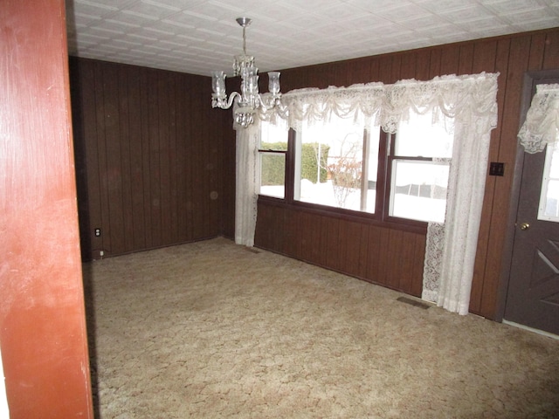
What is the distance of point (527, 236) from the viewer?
315cm

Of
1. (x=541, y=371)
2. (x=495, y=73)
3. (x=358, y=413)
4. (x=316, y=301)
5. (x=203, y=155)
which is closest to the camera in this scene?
(x=358, y=413)

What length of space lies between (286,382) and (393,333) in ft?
3.72

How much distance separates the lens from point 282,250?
17.0 ft

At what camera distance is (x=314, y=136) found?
184 inches

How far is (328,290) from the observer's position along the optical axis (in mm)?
3979

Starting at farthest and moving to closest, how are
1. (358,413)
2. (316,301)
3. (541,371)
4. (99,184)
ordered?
(99,184)
(316,301)
(541,371)
(358,413)

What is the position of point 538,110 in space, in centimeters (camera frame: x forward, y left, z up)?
(293, -210, 81)

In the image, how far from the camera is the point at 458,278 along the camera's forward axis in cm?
342

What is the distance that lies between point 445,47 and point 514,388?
114 inches

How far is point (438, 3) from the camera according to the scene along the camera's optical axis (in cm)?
246

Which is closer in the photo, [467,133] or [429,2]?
[429,2]

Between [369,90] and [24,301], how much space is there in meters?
3.91

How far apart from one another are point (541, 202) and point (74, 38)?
15.0ft

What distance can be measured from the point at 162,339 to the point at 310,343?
1.19 m

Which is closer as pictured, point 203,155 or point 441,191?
point 441,191

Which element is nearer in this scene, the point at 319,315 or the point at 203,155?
the point at 319,315

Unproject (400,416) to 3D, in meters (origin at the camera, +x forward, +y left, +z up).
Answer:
(2.10, -0.70, -1.21)

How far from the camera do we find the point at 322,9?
8.56 ft

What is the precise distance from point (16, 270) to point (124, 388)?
6.84ft

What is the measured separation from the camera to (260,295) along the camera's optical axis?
12.5 feet

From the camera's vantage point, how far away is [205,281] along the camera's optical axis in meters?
4.15

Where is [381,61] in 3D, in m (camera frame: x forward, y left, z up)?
(3.88, -1.10, 1.60)
